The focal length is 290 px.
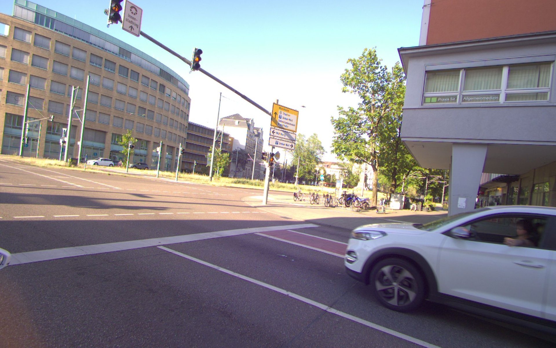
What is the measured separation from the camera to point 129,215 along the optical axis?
7.98 metres

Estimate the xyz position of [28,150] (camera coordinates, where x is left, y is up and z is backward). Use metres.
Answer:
(44.71, 5.43, -50.89)

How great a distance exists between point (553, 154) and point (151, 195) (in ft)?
60.1

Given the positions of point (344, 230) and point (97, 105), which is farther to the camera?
point (97, 105)

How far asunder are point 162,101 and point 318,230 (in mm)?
72549

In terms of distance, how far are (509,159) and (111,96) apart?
67.1 m

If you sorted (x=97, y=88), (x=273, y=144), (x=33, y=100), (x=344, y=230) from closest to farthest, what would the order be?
(x=344, y=230) < (x=273, y=144) < (x=33, y=100) < (x=97, y=88)

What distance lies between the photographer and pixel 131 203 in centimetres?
1039

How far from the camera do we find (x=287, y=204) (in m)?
20.3

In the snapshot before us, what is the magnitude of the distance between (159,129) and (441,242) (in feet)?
254

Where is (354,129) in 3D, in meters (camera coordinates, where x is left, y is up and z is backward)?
(-6.73, 4.49, -25.54)

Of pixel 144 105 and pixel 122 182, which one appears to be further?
pixel 144 105

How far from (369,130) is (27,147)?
2303 inches

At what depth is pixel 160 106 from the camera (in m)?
72.1

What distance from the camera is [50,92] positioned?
51.8 m

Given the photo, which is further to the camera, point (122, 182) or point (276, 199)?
point (276, 199)

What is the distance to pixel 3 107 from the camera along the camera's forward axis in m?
47.8

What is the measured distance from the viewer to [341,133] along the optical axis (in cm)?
2698

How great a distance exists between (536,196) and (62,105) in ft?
223

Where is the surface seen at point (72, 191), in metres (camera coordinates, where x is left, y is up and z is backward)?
(8.16, -0.36, -11.29)

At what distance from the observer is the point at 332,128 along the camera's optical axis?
2779cm

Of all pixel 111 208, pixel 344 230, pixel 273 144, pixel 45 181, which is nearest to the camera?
pixel 111 208

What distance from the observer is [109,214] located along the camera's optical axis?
774cm
